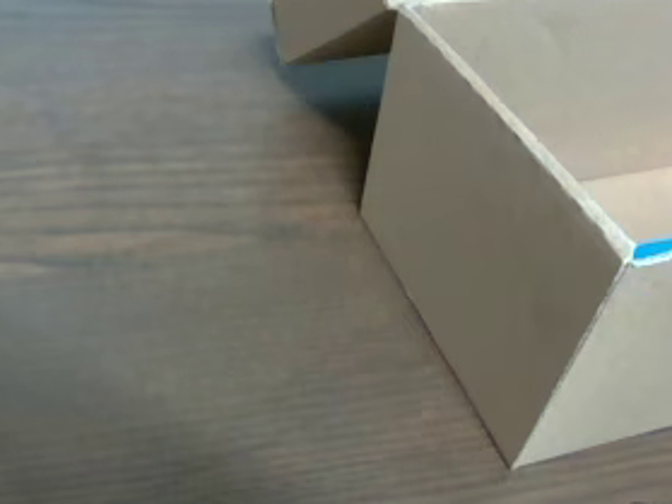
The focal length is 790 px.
> Quick one: the box at pixel (543, 292) nearer the lens than the surface at (13, 143)? Reply YES or NO.
YES
> How far is it from the surface at (266, 121) over to the box at pixel (543, 292)?
~204 mm
> Please give distance of the surface at (270, 435) from the surface at (256, 292).
~67 mm
> How far away does the surface at (97, 370) sit from the point where this was shot?
~274 mm
> Give the depth of the surface at (128, 379) relative to the camera.
~273 mm
> Checking: how far is the surface at (13, 143) from the surface at (393, 295)?
~196 mm
> Who's closer to the camera, the surface at (256, 292) or the surface at (266, 121)?
the surface at (256, 292)
